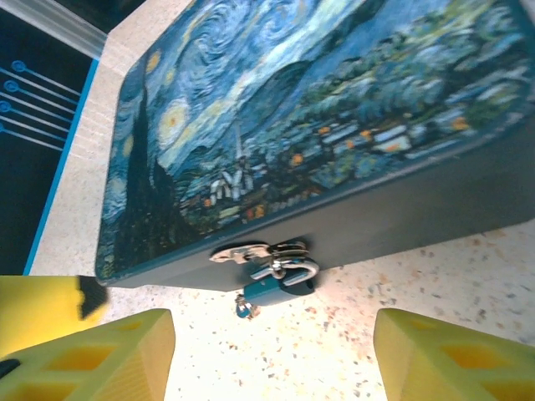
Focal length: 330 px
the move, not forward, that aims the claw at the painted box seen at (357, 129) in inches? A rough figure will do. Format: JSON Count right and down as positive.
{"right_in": 1, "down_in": -2}
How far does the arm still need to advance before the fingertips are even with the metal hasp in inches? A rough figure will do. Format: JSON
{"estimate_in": 1}
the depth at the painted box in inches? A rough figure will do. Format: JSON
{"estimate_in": 3}
